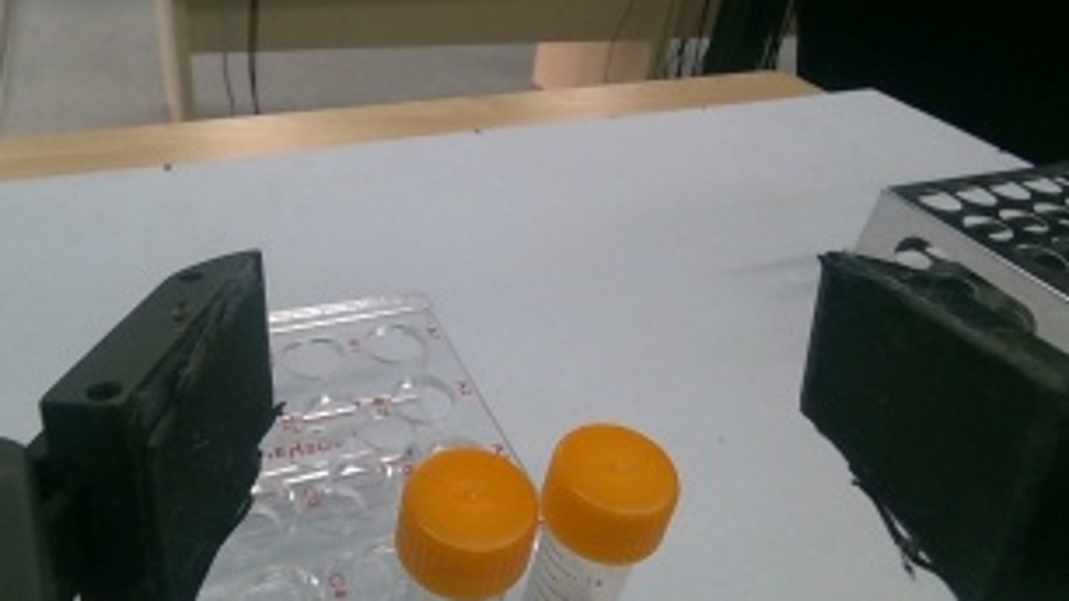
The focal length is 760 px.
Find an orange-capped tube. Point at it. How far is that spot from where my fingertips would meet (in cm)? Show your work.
Where the fingertips would meet: pixel (527, 300), depth ~ 11.2 cm
Orange-capped tube: pixel (469, 504), depth ~ 11.3 cm
Forward = object depth - fingertip depth = 11.3 - 11.2 = 0.1 cm
Right of the fingertips ~ -0.8 cm
Down from the fingertips ~ 3.0 cm
Distance = sqrt(forward**2 + right**2 + down**2) = sqrt(0.1**2 + (-0.8)**2 + 3.0**2) = 3.1 cm
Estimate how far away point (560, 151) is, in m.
0.499
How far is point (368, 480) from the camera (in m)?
0.182
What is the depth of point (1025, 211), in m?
0.328
